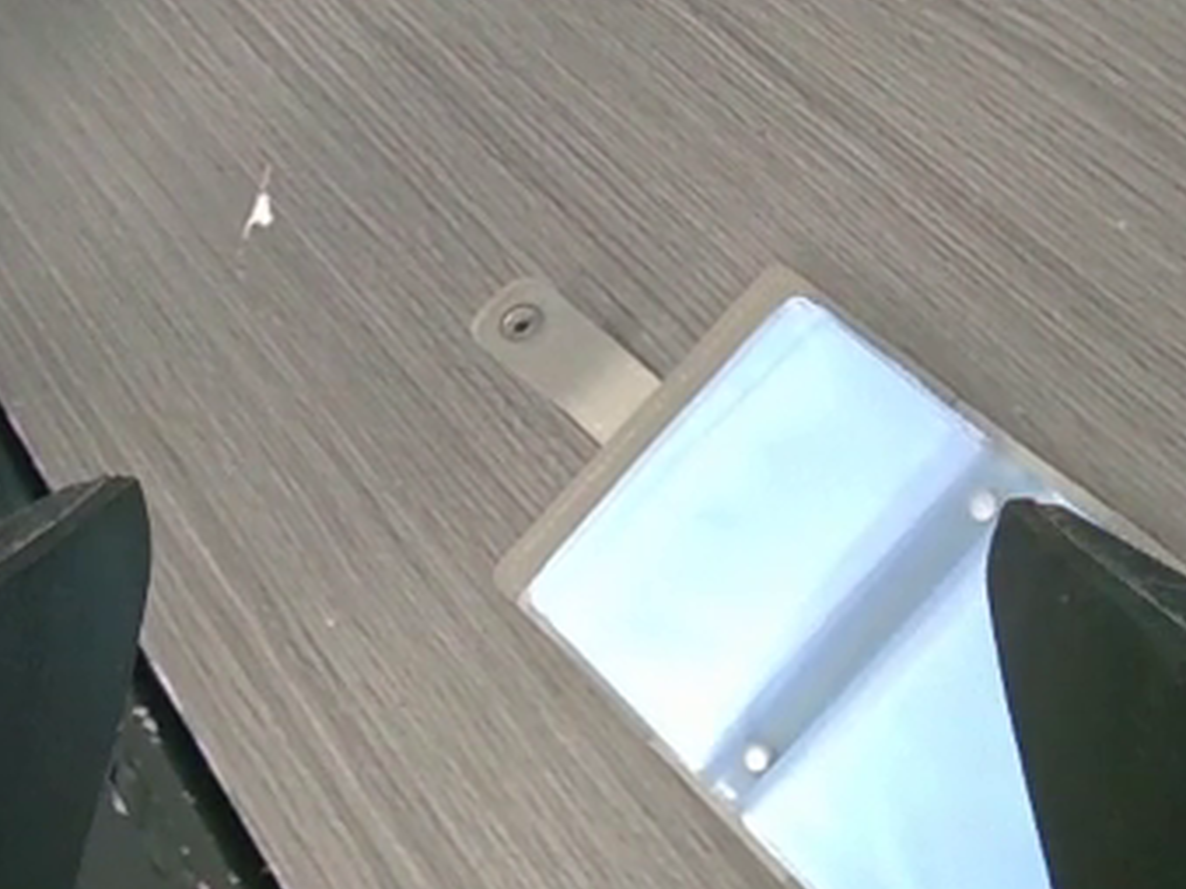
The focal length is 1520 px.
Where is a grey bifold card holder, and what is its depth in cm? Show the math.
Position in the image: (753, 561)
Edges: (677, 768), (1017, 445)
Span in the image = sqrt((1017 - 677)**2 + (768 - 445)**2) = 469 px
Physical span ~ 10.1 cm
Depth = focal length * physical span / span in the image = 1520 * 10.1 / 469 = 32.7 cm
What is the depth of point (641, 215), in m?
0.393
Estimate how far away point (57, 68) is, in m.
0.507
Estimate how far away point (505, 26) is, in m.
0.435
